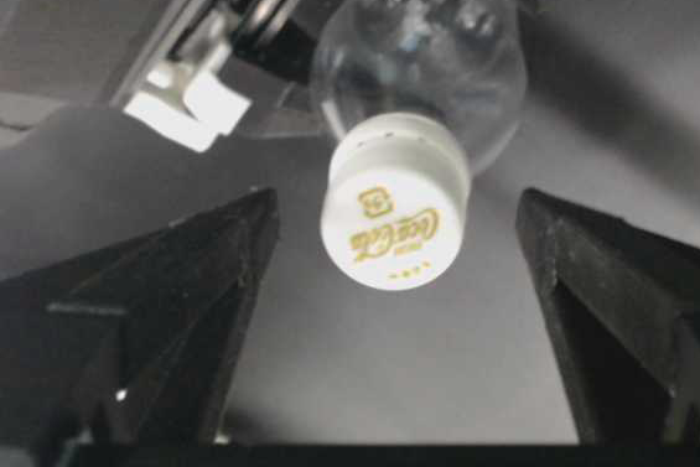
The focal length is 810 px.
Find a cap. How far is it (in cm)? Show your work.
Pixel: (400, 175)
Opposite edges: (383, 289), (409, 114)
Size in pixels = √((409 - 383)² + (289 - 114)²) = 177 px
Real size ≈ 3.9 cm
Depth = focal length · real size / size in pixels = 810 · 3.9 / 177 = 17.8 cm
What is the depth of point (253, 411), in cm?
45.2
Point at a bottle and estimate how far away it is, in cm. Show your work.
Pixel: (419, 73)
Opposite edges: (313, 69), (497, 155)
Size in pixels = √((497 - 313)² + (155 - 69)²) = 203 px
Real size ≈ 5.9 cm
Depth = focal length · real size / size in pixels = 810 · 5.9 / 203 = 23.5 cm
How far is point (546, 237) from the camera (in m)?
0.144
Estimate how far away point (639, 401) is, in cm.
11.9
